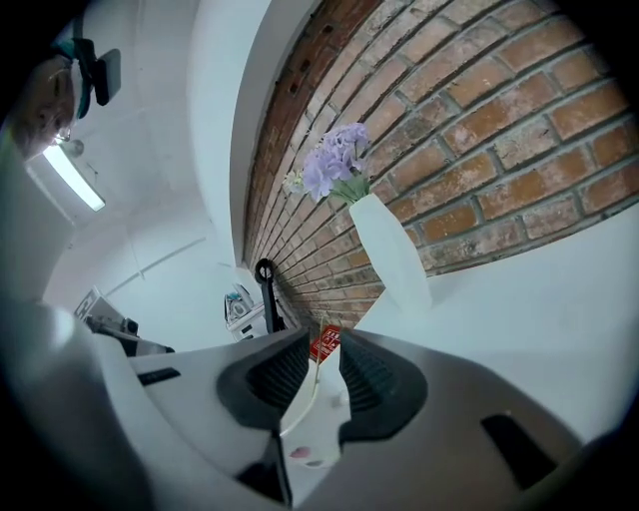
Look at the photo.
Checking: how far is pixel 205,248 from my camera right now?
2.10 m
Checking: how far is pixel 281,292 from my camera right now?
1.36 m
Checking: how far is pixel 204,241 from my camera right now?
2.12 m
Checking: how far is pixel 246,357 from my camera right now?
0.06 m
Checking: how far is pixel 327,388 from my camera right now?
0.19 m
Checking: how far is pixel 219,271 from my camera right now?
2.12 m
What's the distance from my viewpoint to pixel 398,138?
0.22 m
